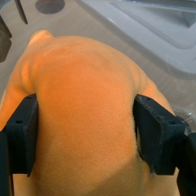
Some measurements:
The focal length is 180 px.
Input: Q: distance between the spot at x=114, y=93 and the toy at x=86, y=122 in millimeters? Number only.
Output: 22
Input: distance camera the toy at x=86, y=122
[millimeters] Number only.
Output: 84
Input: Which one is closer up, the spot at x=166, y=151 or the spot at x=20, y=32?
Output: spot at x=166, y=151
